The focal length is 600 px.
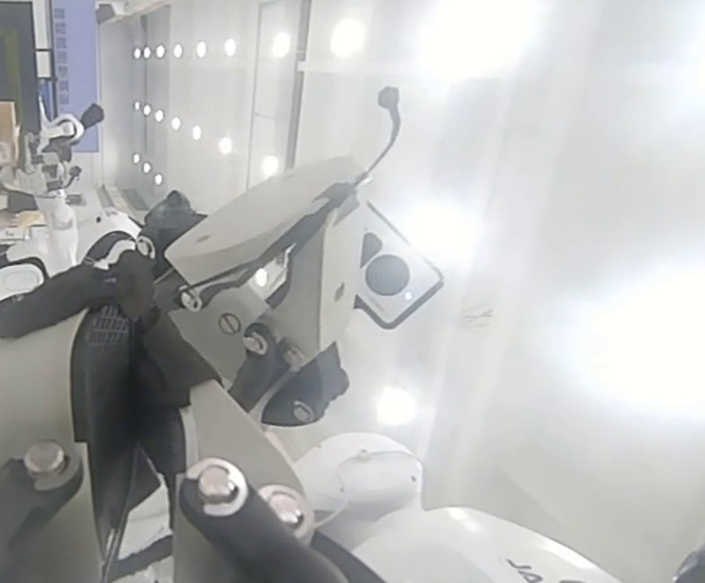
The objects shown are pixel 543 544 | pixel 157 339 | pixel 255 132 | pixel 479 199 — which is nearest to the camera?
pixel 157 339

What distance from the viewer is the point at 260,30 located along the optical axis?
22.536ft

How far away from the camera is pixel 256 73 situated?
692.8cm

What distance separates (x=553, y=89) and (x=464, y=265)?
1311 mm

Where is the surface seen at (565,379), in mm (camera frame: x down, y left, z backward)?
(626, -1313, -4797)

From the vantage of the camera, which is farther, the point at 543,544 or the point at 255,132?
the point at 255,132

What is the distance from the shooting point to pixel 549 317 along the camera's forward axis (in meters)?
4.877

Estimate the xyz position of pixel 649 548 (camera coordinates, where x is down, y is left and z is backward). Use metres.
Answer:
(1.602, -1.677, -4.424)

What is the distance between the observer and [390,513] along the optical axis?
59.7 cm

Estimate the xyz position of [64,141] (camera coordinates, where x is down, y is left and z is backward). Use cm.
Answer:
(-103.3, 191.7, -372.1)

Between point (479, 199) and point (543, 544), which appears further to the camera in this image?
point (479, 199)

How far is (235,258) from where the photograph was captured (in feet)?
0.521

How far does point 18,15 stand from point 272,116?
162.17 inches

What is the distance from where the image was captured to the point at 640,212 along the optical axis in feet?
14.691

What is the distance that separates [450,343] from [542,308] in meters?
0.732

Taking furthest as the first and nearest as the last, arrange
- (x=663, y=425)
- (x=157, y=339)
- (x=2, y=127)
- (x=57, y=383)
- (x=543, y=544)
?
(x=663, y=425)
(x=2, y=127)
(x=543, y=544)
(x=157, y=339)
(x=57, y=383)

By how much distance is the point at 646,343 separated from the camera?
445.5 centimetres

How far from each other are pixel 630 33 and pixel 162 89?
430.7 cm

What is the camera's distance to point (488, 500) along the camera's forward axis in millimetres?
5174

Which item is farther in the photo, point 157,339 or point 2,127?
point 2,127

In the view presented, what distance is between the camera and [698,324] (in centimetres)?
427.1

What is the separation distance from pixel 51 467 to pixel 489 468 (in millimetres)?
5346

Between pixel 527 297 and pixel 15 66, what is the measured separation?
148.94 inches
